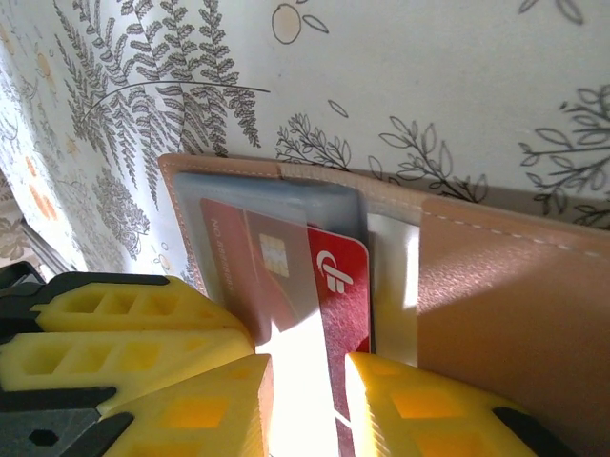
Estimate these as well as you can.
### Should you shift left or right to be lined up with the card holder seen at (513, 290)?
right

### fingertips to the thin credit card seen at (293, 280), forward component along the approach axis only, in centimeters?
1.3

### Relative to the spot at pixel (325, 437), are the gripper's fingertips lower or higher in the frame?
higher

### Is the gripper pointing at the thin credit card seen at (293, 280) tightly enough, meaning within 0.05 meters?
yes

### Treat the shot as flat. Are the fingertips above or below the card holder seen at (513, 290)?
below

